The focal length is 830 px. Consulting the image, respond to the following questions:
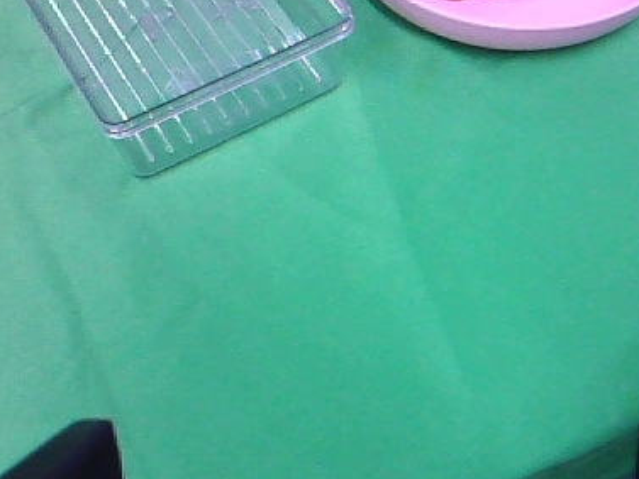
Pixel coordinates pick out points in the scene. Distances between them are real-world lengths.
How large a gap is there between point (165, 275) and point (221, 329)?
40 millimetres

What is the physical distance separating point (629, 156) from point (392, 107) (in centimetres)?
12.7

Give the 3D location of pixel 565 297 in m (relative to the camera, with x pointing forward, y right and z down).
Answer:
(0.389, 0.116, 0.027)

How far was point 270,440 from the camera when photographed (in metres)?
0.360

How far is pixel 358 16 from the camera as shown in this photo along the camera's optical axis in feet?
1.576

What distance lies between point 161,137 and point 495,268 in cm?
17.3

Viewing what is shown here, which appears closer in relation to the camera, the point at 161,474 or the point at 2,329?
the point at 161,474

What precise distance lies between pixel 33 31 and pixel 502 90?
0.860ft

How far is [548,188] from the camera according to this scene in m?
0.419

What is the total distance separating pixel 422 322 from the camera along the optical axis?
38.5 centimetres

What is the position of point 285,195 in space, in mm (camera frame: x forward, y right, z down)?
(422, -17, -22)

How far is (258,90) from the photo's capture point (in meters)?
0.419

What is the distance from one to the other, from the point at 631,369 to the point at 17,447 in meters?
0.271

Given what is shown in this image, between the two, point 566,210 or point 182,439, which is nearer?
point 182,439

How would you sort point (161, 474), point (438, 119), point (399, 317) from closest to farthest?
point (161, 474), point (399, 317), point (438, 119)

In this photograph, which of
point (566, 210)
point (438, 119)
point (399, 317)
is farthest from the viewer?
point (438, 119)

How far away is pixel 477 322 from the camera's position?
384 millimetres

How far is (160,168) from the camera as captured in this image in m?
0.429

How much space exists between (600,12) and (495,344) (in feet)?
0.704

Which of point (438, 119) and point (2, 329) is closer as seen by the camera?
point (2, 329)

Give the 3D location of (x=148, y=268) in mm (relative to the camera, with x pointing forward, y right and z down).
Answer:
(404, -81, 14)

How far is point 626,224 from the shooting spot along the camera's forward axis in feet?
1.336

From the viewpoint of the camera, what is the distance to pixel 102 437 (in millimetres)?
112
